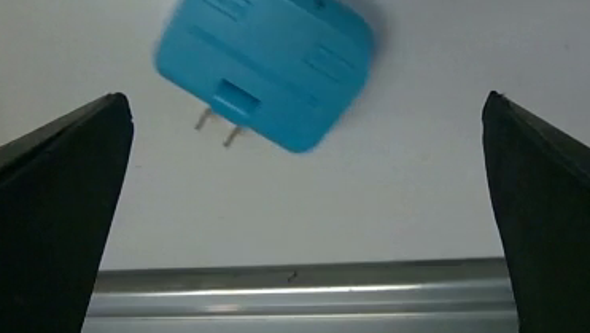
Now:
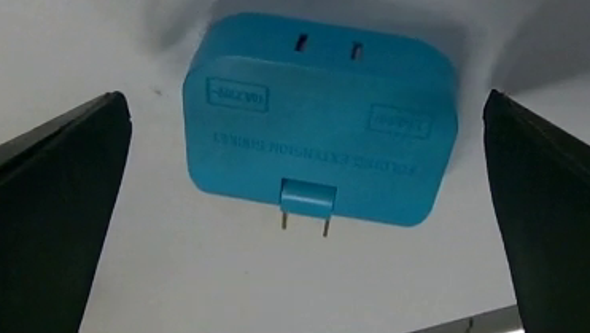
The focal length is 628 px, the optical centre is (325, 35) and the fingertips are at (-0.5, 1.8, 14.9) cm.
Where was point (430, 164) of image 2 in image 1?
[333, 104]
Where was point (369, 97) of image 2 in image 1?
[317, 38]
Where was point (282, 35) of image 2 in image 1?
out of view
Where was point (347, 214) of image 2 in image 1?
[255, 127]
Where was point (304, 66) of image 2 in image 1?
out of view
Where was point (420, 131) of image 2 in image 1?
[338, 76]
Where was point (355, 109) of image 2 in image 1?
[303, 42]
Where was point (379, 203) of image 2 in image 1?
[282, 125]
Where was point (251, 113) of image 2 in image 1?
[227, 18]
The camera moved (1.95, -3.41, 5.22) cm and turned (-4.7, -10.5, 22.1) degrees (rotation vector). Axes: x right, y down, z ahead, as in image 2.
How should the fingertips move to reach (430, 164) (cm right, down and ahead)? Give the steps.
Same point in image 1: (333, 104)
Lens distortion: small
With the camera's turn undone = (333, 104) rotated by (4.7, 10.5, -22.1) degrees = (463, 24)
Parallax in y = 24 - 164 = -140 px
Pixels from centre = 24 - 35 = -11 px
Depth = (focal length * move down - pixels from centre * move ahead) / parallax = (628 * (-3.41) - (-11) * 5.22) / (-140) = (-2141.48 - (-57.42)) / (-140) = -2084.06 / (-140) = 14.9 cm
Right of the camera = (x - centre x) * depth / focal length = (430 - 325) * 14.9 / 628 = 2.5 cm
Down from the camera = (y - centre y) * depth / focal length = (164 - 35) * 14.9 / 628 = 3.1 cm
Offset = (right, down, depth) - fingertips = (2.5, 3.1, 14.9) - (-0.5, 1.8, 14.9) = (3.0, 1.3, 0.0) cm
Would closing now pinch that exact spot? maybe
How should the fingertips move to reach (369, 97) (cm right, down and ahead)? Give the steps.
Same point in image 1: (317, 38)
Lens distortion: small
With the camera's turn undone = (317, 38) rotated by (4.7, 10.5, -22.1) degrees = (422, -32)
Parallax in y = -32 - 97 = -129 px
Pixels from centre = -32 - 35 = -67 px
Depth = (focal length * move down - pixels from centre * move ahead) / parallax = (628 * (-3.41) - (-67) * 5.22) / (-129) = (-2141.48 - (-349.74)) / (-129) = -1791.74 / (-129) = 13.9 cm
Right of the camera = (x - centre x) * depth / focal length = (369 - 325) * 13.9 / 628 = 1.0 cm
Down from the camera = (y - centre y) * depth / focal length = (97 - 35) * 13.9 / 628 = 1.4 cm
Offset = (right, down, depth) - fingertips = (1.0, 1.4, 13.9) - (-0.5, 1.8, 14.9) = (1.5, -0.4, -1.0) cm
Would closing now pinch that exact spot? maybe
